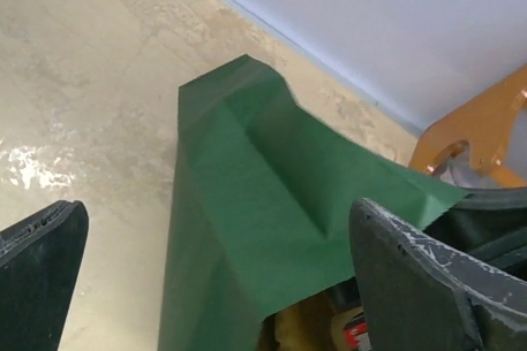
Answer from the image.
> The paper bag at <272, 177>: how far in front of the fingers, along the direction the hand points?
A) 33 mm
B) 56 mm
B
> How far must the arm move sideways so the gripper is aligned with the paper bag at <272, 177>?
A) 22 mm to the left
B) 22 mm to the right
B
